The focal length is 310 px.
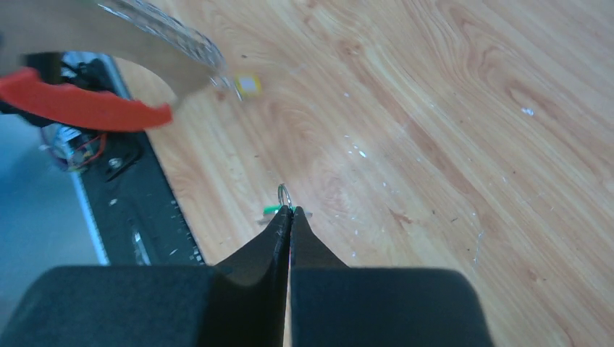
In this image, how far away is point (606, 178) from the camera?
0.252 metres

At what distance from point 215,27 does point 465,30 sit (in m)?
0.311

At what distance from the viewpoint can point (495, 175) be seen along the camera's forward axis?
0.278 m

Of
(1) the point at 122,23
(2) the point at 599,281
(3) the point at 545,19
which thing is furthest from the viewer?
(3) the point at 545,19

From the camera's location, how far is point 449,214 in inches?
11.14

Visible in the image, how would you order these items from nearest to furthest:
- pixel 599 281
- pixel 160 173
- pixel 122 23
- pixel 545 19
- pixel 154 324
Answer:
pixel 154 324 < pixel 122 23 < pixel 599 281 < pixel 545 19 < pixel 160 173

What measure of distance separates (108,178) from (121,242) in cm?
9.1

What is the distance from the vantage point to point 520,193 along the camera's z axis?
0.269m

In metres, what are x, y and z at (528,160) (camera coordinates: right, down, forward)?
(0.198, -0.010, 0.273)

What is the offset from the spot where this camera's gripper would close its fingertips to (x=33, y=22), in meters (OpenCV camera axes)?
(-0.130, -0.095, 0.007)

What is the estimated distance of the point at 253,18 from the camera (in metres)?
0.407

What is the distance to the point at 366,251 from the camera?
0.980 feet

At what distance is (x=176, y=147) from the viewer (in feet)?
1.311

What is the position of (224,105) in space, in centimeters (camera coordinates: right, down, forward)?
(-10.0, -8.3, 39.0)

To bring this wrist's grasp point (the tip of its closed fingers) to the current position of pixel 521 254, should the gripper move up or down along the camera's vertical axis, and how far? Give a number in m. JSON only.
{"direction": "down", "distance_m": 0.050}

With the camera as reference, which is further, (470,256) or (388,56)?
(388,56)

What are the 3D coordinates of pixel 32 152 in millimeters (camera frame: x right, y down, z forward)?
(-429, -30, 487)

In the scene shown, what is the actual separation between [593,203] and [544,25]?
0.557 feet

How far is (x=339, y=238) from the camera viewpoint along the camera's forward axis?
31.0 centimetres

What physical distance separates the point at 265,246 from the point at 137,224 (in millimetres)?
358

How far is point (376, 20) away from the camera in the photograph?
349 mm

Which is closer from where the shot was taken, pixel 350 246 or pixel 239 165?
pixel 350 246

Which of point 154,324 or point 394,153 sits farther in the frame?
point 394,153

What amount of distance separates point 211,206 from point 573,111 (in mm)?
369

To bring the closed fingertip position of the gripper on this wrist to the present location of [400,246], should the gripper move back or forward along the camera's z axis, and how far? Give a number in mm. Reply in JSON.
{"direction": "forward", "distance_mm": 141}

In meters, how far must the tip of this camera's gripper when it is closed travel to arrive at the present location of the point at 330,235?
0.173

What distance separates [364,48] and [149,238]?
1.114 ft
